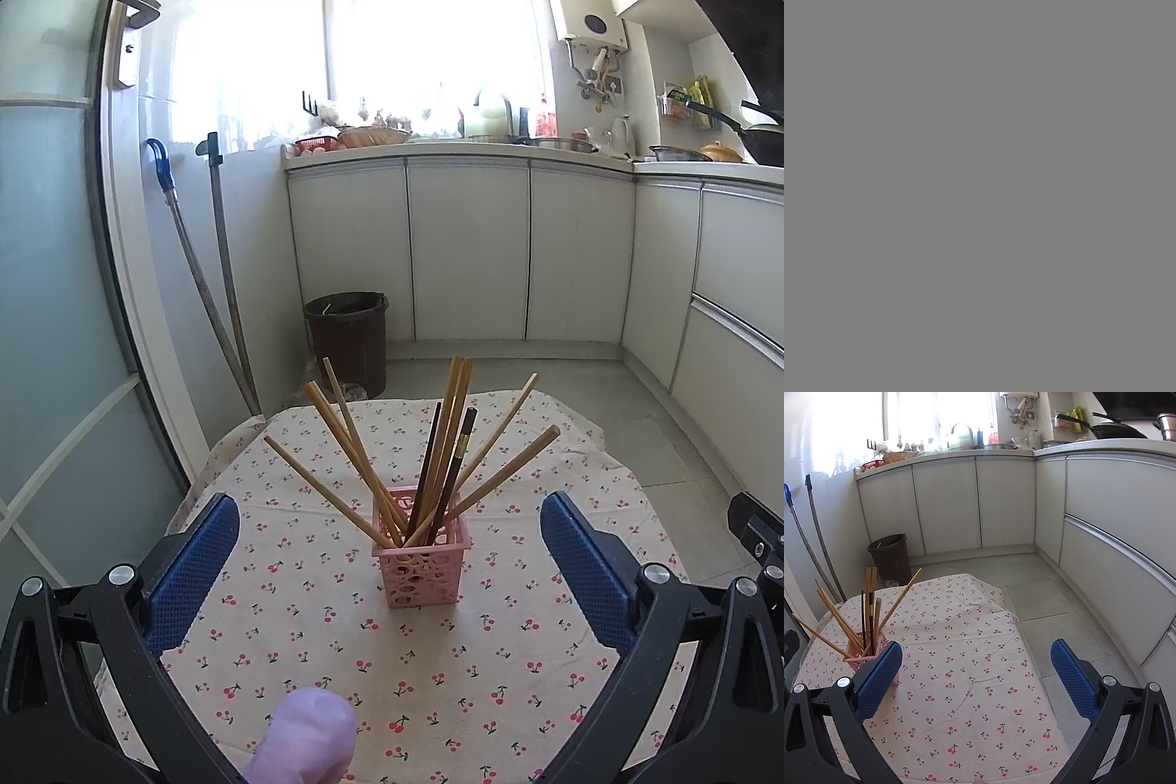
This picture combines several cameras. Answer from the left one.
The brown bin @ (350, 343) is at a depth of 1.06 m.
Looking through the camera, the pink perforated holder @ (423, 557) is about 0.27 m away.
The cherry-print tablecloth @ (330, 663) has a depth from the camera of 0.27 m.
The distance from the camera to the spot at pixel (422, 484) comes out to 0.31 m.
